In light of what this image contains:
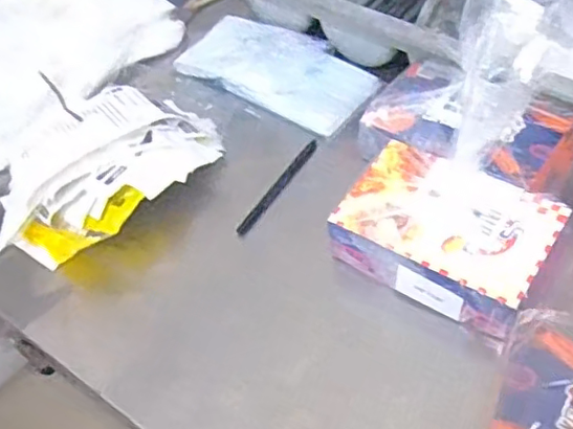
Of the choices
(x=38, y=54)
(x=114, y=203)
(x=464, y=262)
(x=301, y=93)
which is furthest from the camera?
(x=38, y=54)

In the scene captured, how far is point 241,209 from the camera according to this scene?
66.7 centimetres

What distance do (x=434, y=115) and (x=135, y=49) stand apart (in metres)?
0.409

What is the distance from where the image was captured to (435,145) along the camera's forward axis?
0.591 m

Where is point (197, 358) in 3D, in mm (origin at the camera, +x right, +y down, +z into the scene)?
(-89, 146, 659)

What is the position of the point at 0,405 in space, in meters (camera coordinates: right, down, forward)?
(-0.667, 0.448, 1.559)

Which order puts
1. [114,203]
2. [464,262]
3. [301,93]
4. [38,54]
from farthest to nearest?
1. [38,54]
2. [301,93]
3. [114,203]
4. [464,262]

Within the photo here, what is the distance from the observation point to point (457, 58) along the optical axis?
571mm

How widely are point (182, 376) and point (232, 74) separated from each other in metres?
0.350

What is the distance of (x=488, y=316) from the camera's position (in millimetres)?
507

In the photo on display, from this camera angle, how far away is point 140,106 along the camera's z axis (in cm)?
66.2

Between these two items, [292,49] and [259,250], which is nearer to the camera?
[259,250]

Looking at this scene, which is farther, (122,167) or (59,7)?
(59,7)

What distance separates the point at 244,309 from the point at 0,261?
250mm

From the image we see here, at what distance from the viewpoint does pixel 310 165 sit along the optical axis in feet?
2.233

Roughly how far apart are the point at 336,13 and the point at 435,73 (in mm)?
135

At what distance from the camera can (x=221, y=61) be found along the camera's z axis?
79.0 centimetres

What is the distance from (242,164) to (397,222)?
216mm

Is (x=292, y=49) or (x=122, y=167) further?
(x=292, y=49)

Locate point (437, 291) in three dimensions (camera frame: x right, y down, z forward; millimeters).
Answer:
(125, 64, 524)

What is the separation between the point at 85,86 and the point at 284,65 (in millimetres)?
231

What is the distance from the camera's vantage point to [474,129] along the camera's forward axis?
1.629ft

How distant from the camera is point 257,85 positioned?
751 millimetres
